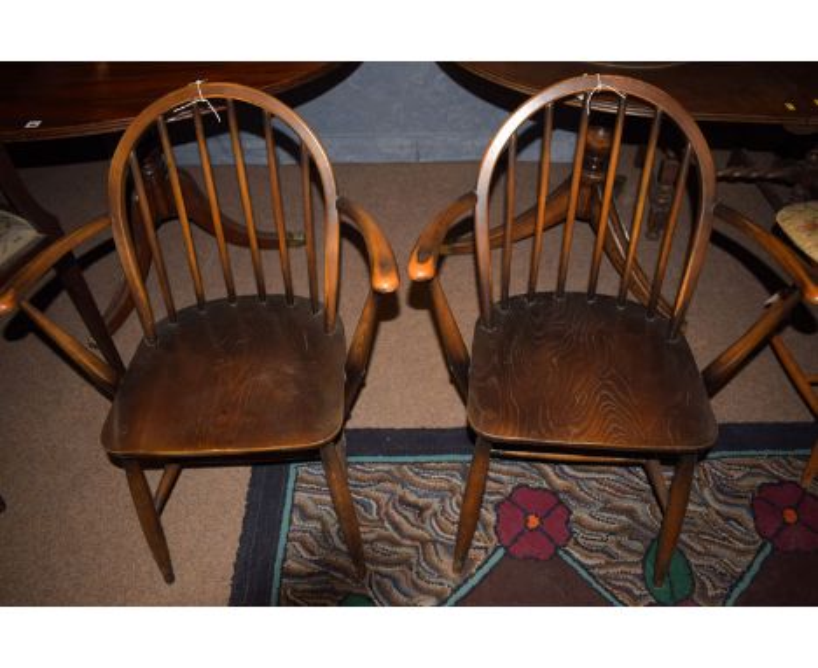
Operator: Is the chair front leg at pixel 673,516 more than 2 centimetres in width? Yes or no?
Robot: yes
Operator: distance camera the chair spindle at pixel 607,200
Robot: 163 centimetres
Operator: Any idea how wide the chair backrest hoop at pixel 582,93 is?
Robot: 41 centimetres
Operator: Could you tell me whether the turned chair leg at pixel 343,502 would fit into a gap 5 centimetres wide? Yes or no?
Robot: yes
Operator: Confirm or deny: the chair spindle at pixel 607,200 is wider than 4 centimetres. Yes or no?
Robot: no
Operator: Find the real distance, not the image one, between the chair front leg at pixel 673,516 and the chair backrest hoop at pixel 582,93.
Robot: 80 centimetres
